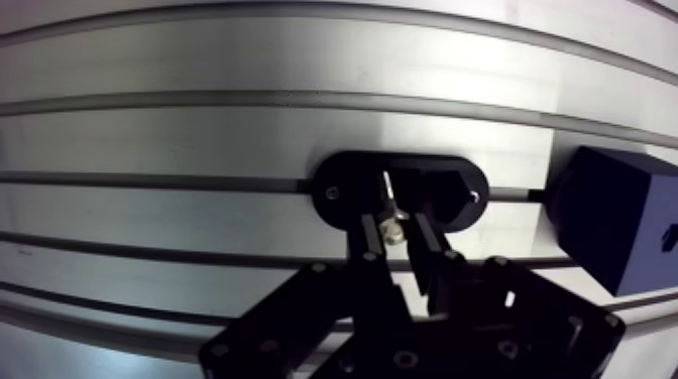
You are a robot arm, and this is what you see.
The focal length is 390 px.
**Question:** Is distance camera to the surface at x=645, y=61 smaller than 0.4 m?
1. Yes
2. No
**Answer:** 1

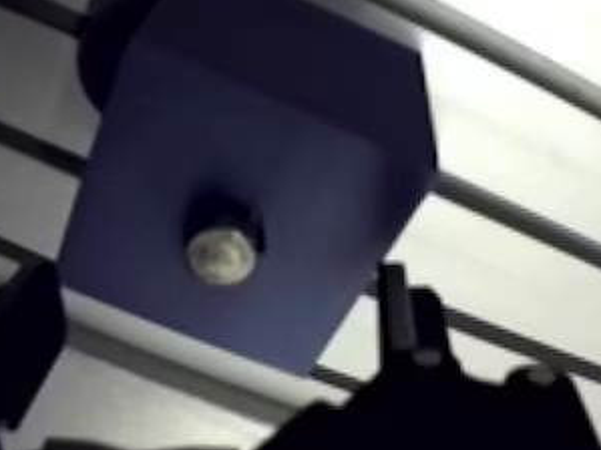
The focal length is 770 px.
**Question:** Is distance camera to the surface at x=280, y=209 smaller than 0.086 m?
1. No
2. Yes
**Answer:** 1

